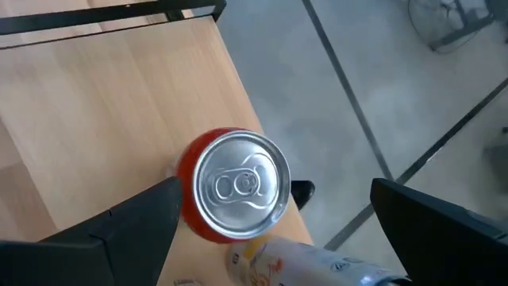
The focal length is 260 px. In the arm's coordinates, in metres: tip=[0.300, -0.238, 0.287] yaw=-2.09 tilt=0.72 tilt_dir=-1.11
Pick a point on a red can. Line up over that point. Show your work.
Red can: at (237, 184)
Where the gripper would land: (257, 189)
Gap right in the image ≈ -0.011 m
Gap up in the image ≈ 0.002 m
Image right, in the arm's axes = (cos(yaw), sin(yaw)) = (cos(-2.09), sin(-2.09)) = (-0.496, -0.868)
Image up, in the arm's axes = (-sin(yaw), cos(yaw)) = (0.868, -0.496)
Move = gap right × image right + gap up × image up = -0.011 × (-0.496, -0.868) + 0.002 × (0.868, -0.496) = (0.007, 0.009) m
New position = tip + move = (0.300, -0.238) + (0.007, 0.009) = (0.307, -0.229) m
Length of the move = √(0.007² + 0.009²) = 0.011 m
Already lined up (within 0.02 m)? 0.011 < 0.02, so yes
